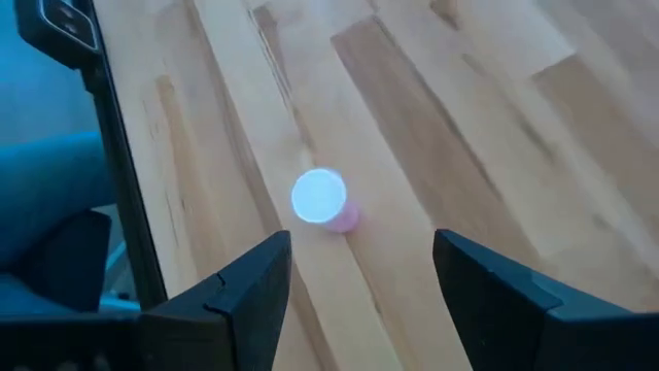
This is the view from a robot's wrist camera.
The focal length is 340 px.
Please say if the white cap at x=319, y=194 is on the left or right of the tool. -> Left.
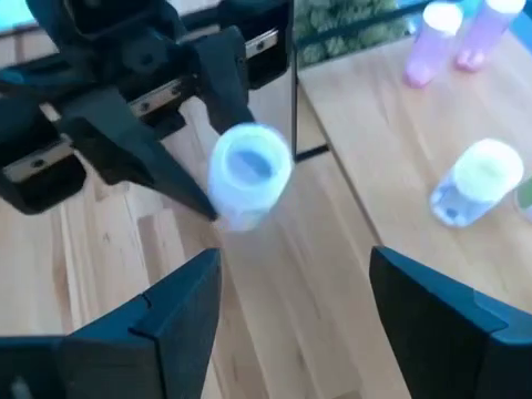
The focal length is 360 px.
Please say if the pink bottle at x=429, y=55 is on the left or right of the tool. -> Right.
